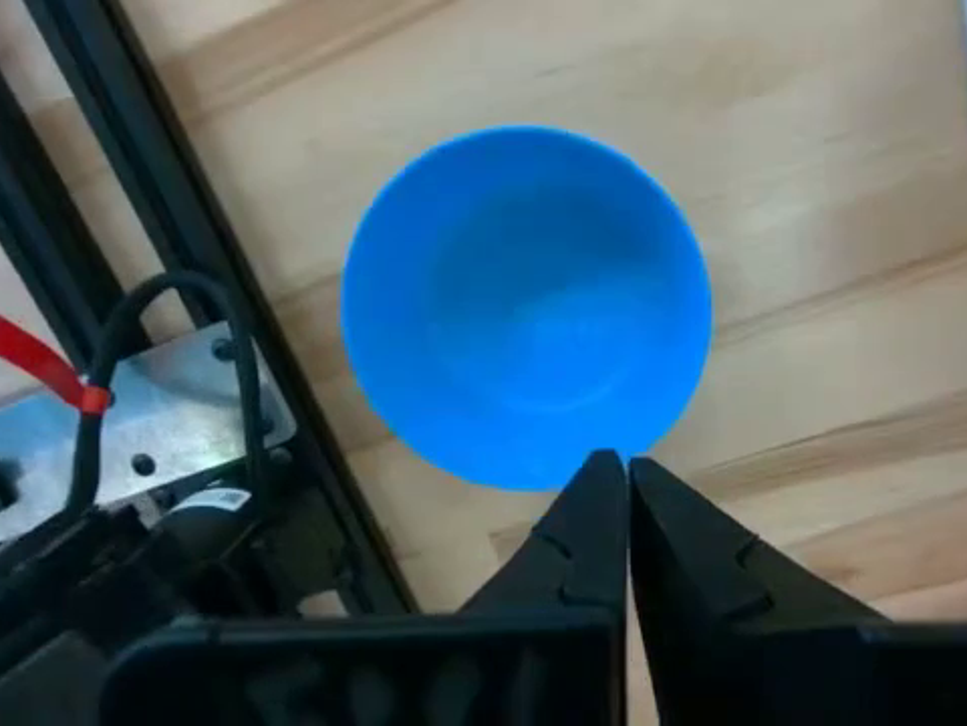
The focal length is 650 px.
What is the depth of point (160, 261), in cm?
24.7
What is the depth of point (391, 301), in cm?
22.9
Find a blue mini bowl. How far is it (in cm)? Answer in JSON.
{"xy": [524, 303], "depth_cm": 24.8}
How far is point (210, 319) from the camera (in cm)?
24.1
